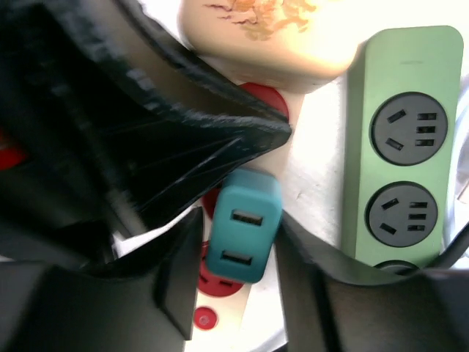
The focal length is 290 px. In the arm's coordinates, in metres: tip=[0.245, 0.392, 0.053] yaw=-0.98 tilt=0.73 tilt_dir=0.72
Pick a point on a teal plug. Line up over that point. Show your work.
Teal plug: pixel (248, 209)
Spot straight below the gripper: (237, 215)
Error right in the image ≈ 0.009 m
Error up in the image ≈ 0.011 m
Image right, in the arm's axes = (cos(yaw), sin(yaw)) = (cos(-0.98), sin(-0.98)) = (0.557, -0.830)
Image up, in the arm's axes = (-sin(yaw), cos(yaw)) = (0.830, 0.557)
Move = error right * image right + error up * image up = 0.009 * (0.557, -0.830) + 0.011 * (0.830, 0.557) = (0.014, -0.001) m
Goal = tip + move = (0.245, 0.392) + (0.014, -0.001) = (0.259, 0.391) m
Length of the move = sqrt(0.014^2 + (-0.001)^2) = 0.014 m
Lined up to begin with (within 0.02 m)? 0.014 < 0.02, so yes
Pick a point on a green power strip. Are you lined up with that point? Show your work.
Green power strip: pixel (404, 76)
Spot straight below the gripper: (237, 215)
Error right in the image ≈ 0.081 m
Error up in the image ≈ 0.069 m
Image right, in the arm's axes = (cos(yaw), sin(yaw)) = (cos(-0.98), sin(-0.98)) = (0.557, -0.830)
Image up, in the arm's axes = (-sin(yaw), cos(yaw)) = (0.830, 0.557)
Move = error right * image right + error up * image up = 0.081 * (0.557, -0.830) + 0.069 * (0.830, 0.557) = (0.102, -0.029) m
Goal = tip + move = (0.245, 0.392) + (0.102, -0.029) = (0.347, 0.363) m
Length of the move = sqrt(0.102^2 + (-0.029)^2) = 0.106 m
Lined up (within 0.02 m)? 0.106 >= 0.02, so no
